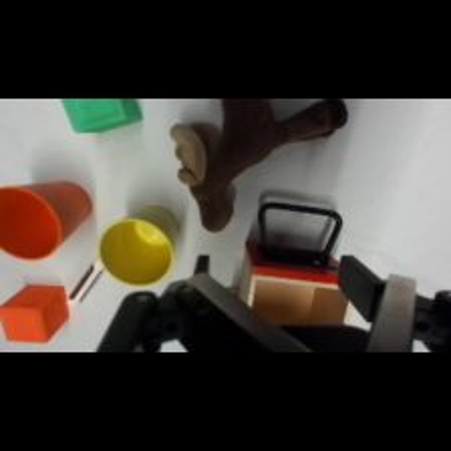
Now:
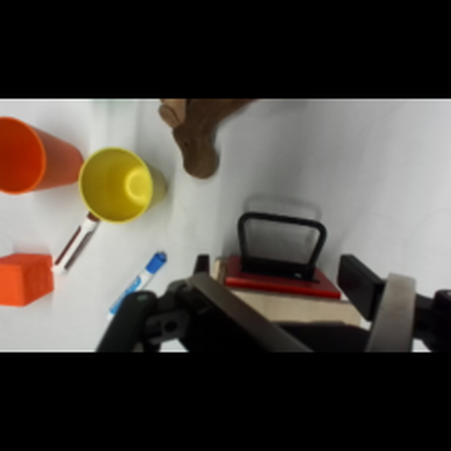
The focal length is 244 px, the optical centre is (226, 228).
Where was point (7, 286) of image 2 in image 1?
[28, 327]
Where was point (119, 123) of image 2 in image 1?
[127, 164]
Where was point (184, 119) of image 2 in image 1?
[203, 180]
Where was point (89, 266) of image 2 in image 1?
[103, 297]
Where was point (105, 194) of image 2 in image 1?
[120, 246]
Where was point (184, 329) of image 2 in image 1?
on the gripper
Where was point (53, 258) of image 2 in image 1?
[67, 292]
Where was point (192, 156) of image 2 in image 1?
[210, 215]
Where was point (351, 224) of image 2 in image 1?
hidden
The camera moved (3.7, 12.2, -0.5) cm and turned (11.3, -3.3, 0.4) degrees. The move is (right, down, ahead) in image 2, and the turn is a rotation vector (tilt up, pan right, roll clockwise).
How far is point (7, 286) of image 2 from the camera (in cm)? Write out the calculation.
Same point in image 1: (28, 327)
Lens distortion: small
Corrected for the turn = (28, 327) rotated by (-11.3, 3.3, -0.4) degrees = (32, 384)
Disparity in y = 384 − 286 = 98 px
Pixels from centre = 384 − 228 = 156 px
Depth = (focal length × move down − pixels from centre × move ahead) ÷ disparity = (244 × 12.2 − 156 × (-0.5)) ÷ 98 = (2976.8 − (-78)) ÷ 98 = 3054.8 ÷ 98 = 31.2 cm
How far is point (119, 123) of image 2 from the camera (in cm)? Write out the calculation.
Same point in image 1: (127, 164)
Lens distortion: small
Corrected for the turn = (127, 164) rotated by (-11.3, 3.3, -0.4) degrees = (145, 215)
Disparity in y = 215 − 123 = 92 px
Pixels from centre = 215 − 228 = -13 px
Depth = (focal length × move down − pixels from centre × move ahead) ÷ disparity = (244 × 12.2 − (-13) × (-0.5)) ÷ 92 = (2976.8 − 6.5) ÷ 92 = 2970.3 ÷ 92 = 32.3 cm
